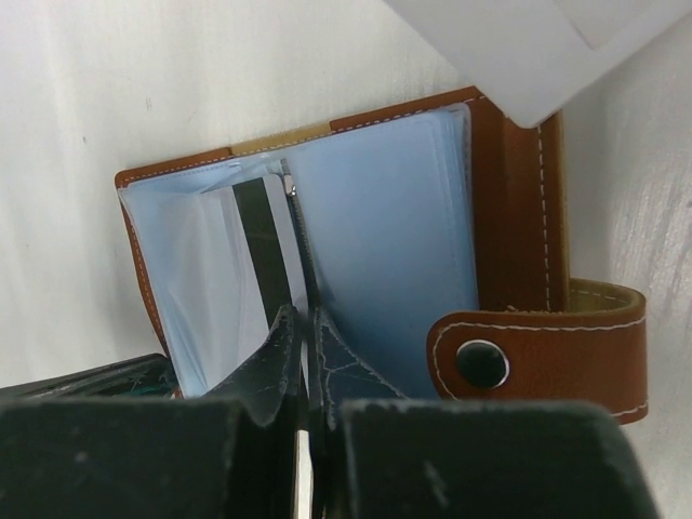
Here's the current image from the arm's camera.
### Of the two, the spot at pixel (571, 380) and the spot at pixel (225, 359), which is closest to the camera? Answer in a sentence.
In this photo, of the spot at pixel (571, 380) and the spot at pixel (225, 359), the one closer to the camera is the spot at pixel (571, 380).

### So how far away from us is the spot at pixel (214, 245) in this picture? Answer in a sentence.
The estimated depth of the spot at pixel (214, 245) from the camera is 162mm.

### Is it more than 200mm from the camera to the spot at pixel (631, 276)?
No

### Measure how far the spot at pixel (214, 245) and the spot at pixel (225, 359) are from each other. Answer in a sentence.
Between the spot at pixel (214, 245) and the spot at pixel (225, 359), the distance is 44mm.

### closer to camera: the spot at pixel (302, 110) or the spot at pixel (468, 358)? Answer in a sentence.
Of the spot at pixel (302, 110) and the spot at pixel (468, 358), the camera is closer to the spot at pixel (468, 358).

### Is the spot at pixel (290, 48) in excess of 70mm from the lens?
Yes

